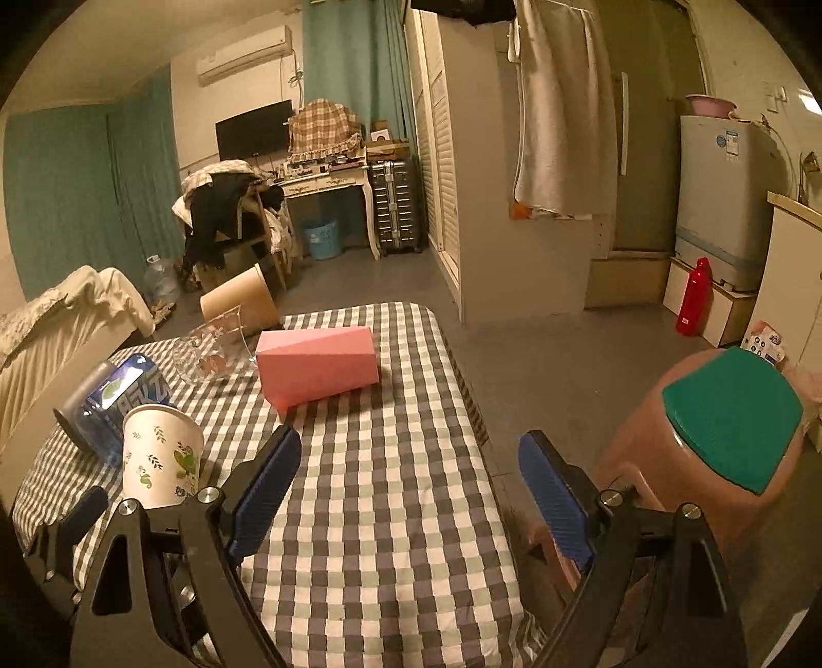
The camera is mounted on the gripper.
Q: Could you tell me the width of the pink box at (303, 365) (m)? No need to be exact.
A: roughly 0.06 m
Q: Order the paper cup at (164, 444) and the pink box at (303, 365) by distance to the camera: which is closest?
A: the paper cup
